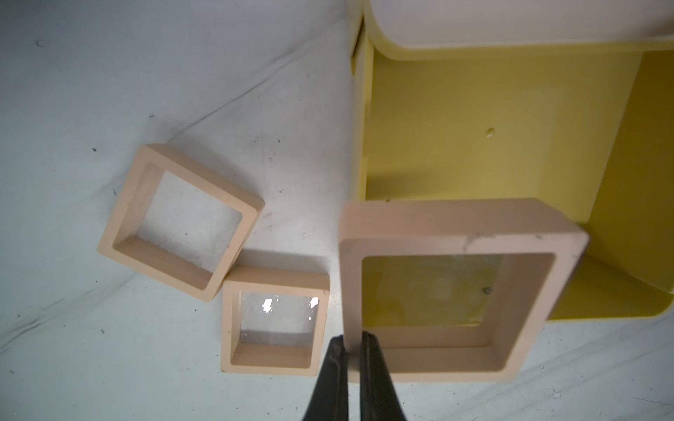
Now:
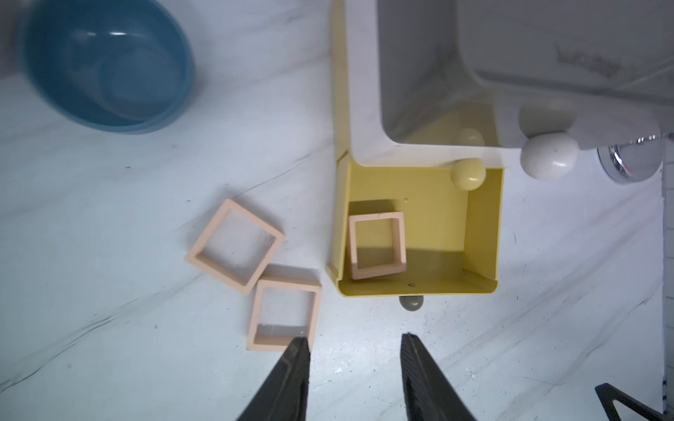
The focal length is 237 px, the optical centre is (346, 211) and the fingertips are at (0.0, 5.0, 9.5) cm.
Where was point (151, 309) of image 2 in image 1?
[90, 311]
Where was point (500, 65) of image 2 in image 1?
out of view
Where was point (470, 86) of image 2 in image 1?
out of view
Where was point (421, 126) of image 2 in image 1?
out of view
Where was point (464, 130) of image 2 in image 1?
out of view
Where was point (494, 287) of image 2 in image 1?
[664, 304]
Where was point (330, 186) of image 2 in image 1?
[341, 112]
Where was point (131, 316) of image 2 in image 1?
[65, 318]
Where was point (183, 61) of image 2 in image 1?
out of view
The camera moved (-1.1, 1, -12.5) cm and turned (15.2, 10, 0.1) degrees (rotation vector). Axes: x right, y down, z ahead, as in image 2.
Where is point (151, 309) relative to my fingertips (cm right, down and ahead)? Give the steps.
Match in image 1: (90, 311)
Lens distortion: small
Without the rotation = (90, 311) rotated by (-15.2, -10, -0.1) degrees = (-98, 445)
Shift in x = -98 - 151 = -249 px
Pixels from centre = -98 - 346 = -444 px
Depth = (focal length * move right - pixels from centre * move ahead) / shift = (237 * (-1.1) - (-444) * (-12.5)) / (-249) = (-260.7 - 5550) / (-249) = -5810.7 / (-249) = 23.3 cm
Right of the camera ~ -19.3 cm
Down from the camera ~ 9.2 cm
Offset = (right, down, depth) - fingertips = (-19.3, 9.2, 23.3) - (0.0, 5.0, 9.5) = (-19.3, 4.2, 13.8) cm
Between the fingers? no
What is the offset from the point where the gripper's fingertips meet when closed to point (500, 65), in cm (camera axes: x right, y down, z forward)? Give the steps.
Match in image 1: out of view, so can't triangulate
Estimated depth ~ 8.2 cm
Right of the camera ~ 5.3 cm
Down from the camera ~ -4.7 cm
Offset = (right, down, depth) - fingertips = (5.3, -4.7, 8.2) - (0.0, 5.0, 9.5) = (5.3, -9.7, -1.3) cm
Between the fingers? no
